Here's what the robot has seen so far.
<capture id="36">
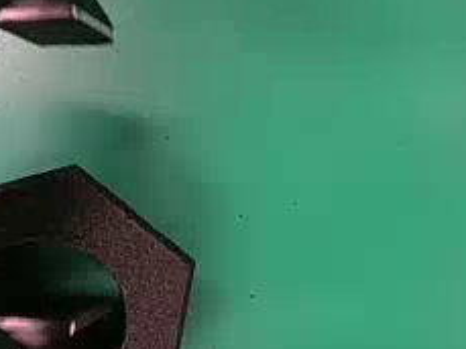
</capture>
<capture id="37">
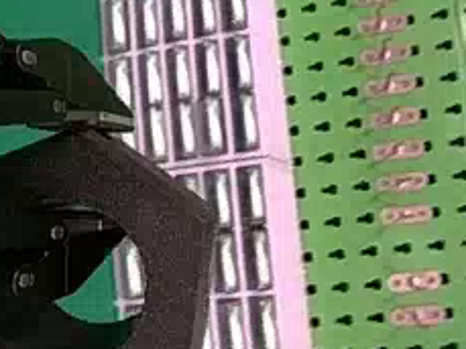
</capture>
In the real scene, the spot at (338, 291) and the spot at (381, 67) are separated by 35.1 cm, point to point.
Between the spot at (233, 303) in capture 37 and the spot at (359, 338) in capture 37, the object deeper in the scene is the spot at (359, 338) in capture 37.
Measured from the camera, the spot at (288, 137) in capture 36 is 22.9 cm away.
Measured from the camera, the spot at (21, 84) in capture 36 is 20.6 cm away.
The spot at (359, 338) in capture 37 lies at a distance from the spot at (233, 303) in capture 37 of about 22.5 cm.
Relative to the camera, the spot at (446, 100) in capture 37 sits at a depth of 61.4 cm.
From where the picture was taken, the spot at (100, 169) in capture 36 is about 20.8 cm away.
